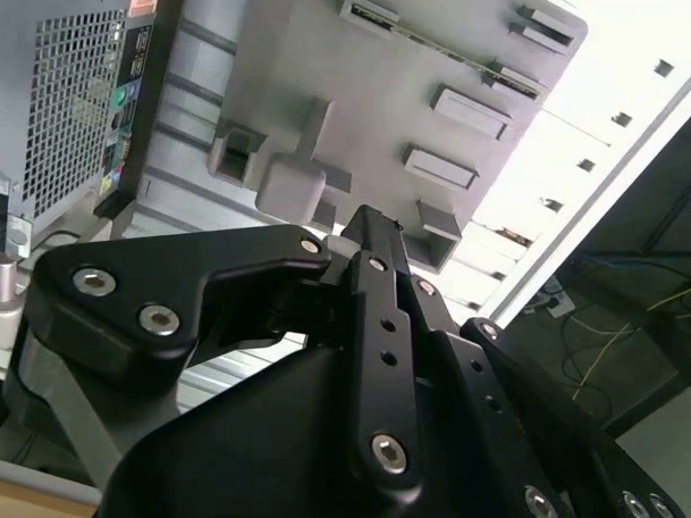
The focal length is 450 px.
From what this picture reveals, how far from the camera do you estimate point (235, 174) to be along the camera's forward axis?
1.071 ft

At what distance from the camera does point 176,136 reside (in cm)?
35.3

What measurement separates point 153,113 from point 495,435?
0.33 m

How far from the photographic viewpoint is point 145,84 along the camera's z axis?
31.5 cm

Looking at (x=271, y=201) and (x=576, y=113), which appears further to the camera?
(x=576, y=113)

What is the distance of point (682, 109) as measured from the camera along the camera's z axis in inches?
12.95

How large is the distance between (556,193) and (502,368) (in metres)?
0.30

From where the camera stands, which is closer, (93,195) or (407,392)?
(407,392)

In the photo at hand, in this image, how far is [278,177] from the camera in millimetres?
215

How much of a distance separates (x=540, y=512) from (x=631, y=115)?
358 mm

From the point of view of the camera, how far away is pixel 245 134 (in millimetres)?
336

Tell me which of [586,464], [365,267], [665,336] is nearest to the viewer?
[586,464]

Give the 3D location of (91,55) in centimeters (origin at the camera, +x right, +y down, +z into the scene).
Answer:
(-13.7, -10.9, 23.7)

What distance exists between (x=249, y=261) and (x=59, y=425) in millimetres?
46

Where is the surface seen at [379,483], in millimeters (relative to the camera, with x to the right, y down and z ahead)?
(5, 30, 61)

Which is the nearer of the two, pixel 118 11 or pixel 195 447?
pixel 195 447

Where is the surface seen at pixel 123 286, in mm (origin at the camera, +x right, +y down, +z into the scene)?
(-38, 5, 76)

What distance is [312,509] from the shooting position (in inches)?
2.39

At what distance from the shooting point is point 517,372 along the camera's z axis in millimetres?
110

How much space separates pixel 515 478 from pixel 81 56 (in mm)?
264

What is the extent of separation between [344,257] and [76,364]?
7.5 centimetres

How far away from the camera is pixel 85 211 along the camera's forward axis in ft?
1.03

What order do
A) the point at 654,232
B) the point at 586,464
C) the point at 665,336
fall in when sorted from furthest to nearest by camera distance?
the point at 665,336, the point at 654,232, the point at 586,464
